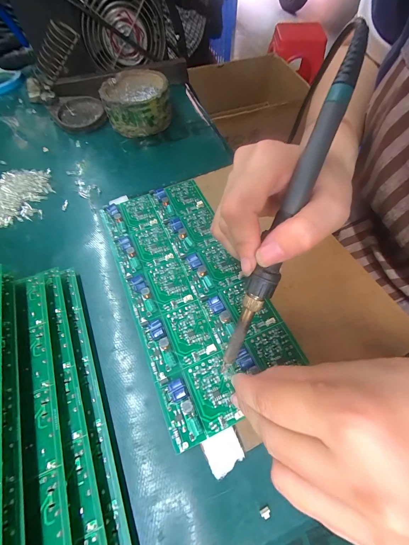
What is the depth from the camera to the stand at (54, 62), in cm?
32.4
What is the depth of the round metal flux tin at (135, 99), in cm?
33.5
